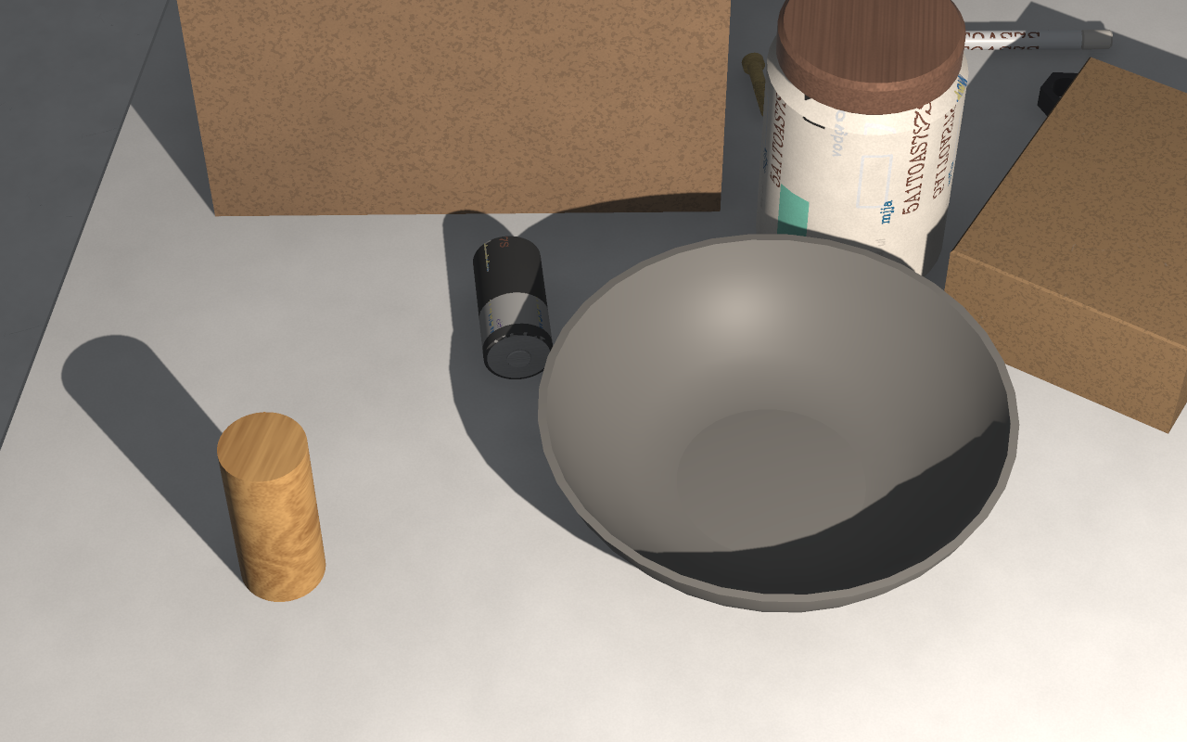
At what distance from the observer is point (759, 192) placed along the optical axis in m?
0.901

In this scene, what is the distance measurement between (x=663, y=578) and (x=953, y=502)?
113 mm

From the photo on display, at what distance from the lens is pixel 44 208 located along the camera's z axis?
2230mm

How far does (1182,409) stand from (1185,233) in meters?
0.065

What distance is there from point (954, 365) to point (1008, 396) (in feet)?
0.111

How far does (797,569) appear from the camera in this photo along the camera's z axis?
81.7 cm

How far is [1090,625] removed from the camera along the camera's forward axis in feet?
2.647

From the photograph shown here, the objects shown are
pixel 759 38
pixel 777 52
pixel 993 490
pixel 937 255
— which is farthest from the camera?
pixel 759 38

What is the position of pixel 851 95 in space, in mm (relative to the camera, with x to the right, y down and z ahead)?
(90, -96, 825)

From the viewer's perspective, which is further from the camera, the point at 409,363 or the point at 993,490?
the point at 409,363

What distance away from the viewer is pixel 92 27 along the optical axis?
2.399m

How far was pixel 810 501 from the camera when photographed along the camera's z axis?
0.837 m

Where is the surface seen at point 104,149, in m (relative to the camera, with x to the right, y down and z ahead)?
(-0.471, -0.213, 2.282)

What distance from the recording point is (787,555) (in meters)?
0.822

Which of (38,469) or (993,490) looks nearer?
(993,490)

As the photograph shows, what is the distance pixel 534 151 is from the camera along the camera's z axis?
35.92 inches
